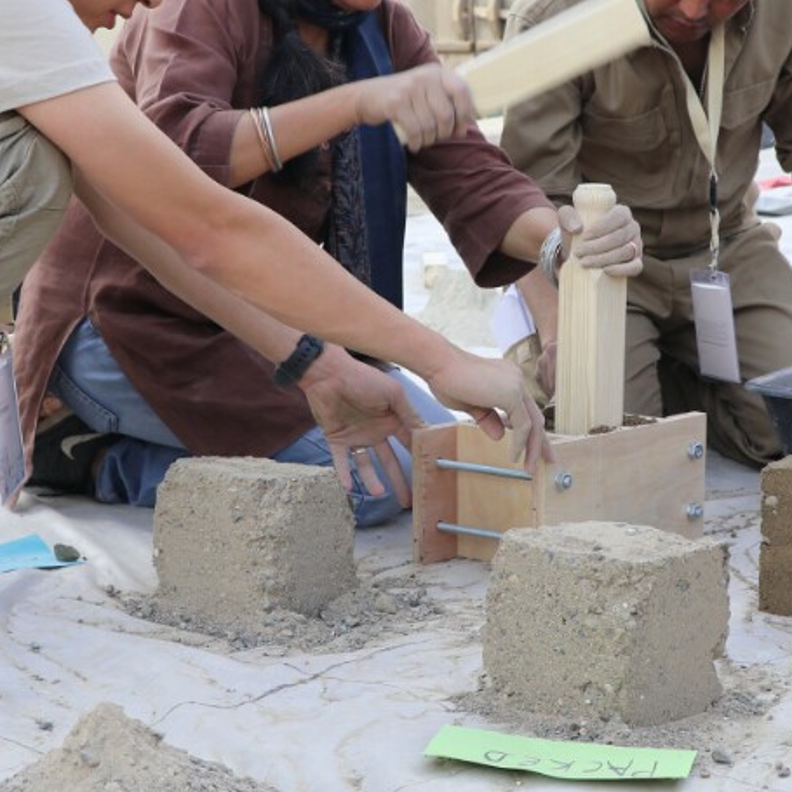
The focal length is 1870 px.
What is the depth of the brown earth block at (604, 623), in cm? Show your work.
Endpoints: (485, 623), (728, 623)
Real span: about 33.8 cm
Span in the image = 728 - 485 = 243 px
Distance = focal length * real span / span in the image = 1870 * 33.8 / 243 = 260.1 cm
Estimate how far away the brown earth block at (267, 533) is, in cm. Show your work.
Endpoints: (153, 543), (354, 543)
Real span: about 33.0 cm
Span in the image = 354 - 153 = 201 px
Distance = focal length * real span / span in the image = 1870 * 33.0 / 201 = 307.0 cm
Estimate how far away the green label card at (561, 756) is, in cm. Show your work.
Endpoints: (429, 743), (690, 772)
Real span: about 34.3 cm
Span in the image = sqrt((690 - 429)^2 + (772 - 743)^2) = 263 px
Distance = focal length * real span / span in the image = 1870 * 34.3 / 263 = 243.9 cm
